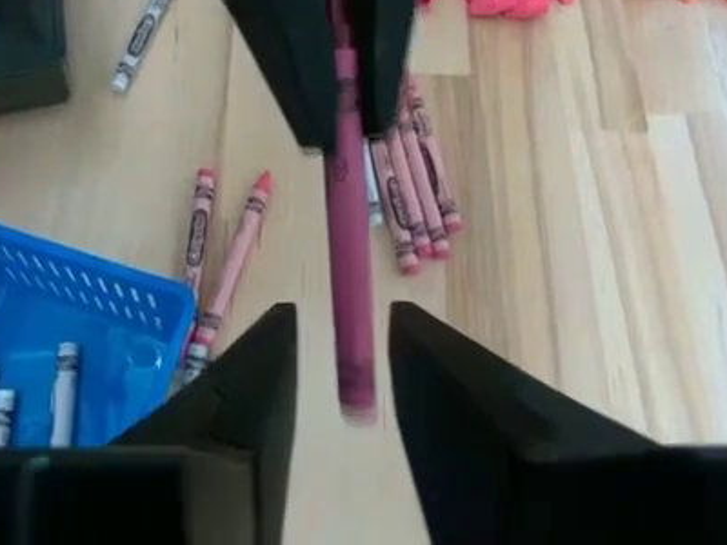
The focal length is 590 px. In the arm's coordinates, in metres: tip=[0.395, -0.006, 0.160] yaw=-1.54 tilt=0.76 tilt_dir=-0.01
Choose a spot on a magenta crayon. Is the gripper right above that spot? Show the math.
Magenta crayon: at (348, 218)
Going straight down, the gripper lands at: (338, 341)
Gap right in the picture ~ 0.001 m
Gap up in the picture ~ 0.021 m
Picture right, in the arm's axes = (cos(yaw), sin(yaw)) = (cos(-1.54), sin(-1.54)) = (0.031, -1.000)
Picture up, in the arm's axes = (-sin(yaw), cos(yaw)) = (1.000, 0.031)
Move = gap right * picture right + gap up * picture up = 0.001 * (0.031, -1.000) + 0.021 * (1.000, 0.031) = (0.021, 0.000) m
Goal = tip + move = (0.395, -0.006) + (0.021, 0.000) = (0.416, -0.006) m
Length of the move = sqrt(0.021**2 + 0.000**2) = 0.021 m
Lined up (within 0.02 m)? 0.021 >= 0.02, so no
